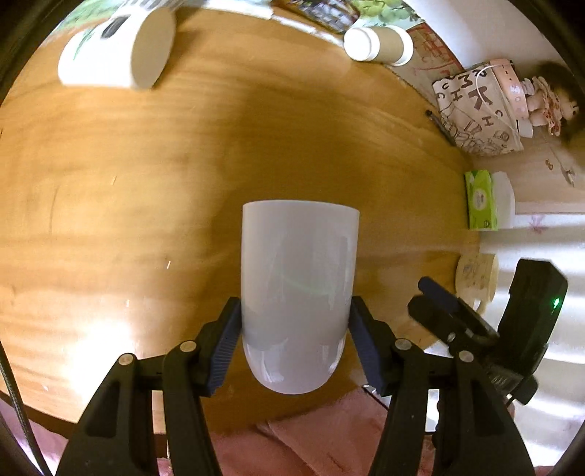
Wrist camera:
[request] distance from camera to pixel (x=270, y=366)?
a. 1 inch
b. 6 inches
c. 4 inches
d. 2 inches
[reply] c.
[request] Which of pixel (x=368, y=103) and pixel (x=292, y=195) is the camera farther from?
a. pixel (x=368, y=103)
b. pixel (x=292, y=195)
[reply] a.
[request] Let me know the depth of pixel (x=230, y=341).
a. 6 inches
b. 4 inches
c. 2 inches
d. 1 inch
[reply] b.
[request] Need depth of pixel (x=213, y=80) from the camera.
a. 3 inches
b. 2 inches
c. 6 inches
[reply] c.
